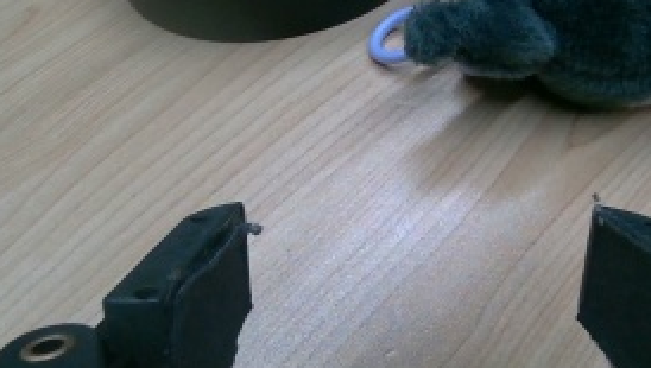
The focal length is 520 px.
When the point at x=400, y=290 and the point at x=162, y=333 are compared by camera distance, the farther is the point at x=400, y=290.
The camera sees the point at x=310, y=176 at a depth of 6.4 inches.
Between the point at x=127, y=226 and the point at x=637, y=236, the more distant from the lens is the point at x=127, y=226.
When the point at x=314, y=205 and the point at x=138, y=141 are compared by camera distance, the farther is the point at x=138, y=141.
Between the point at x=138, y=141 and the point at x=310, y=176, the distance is 2.5 inches.
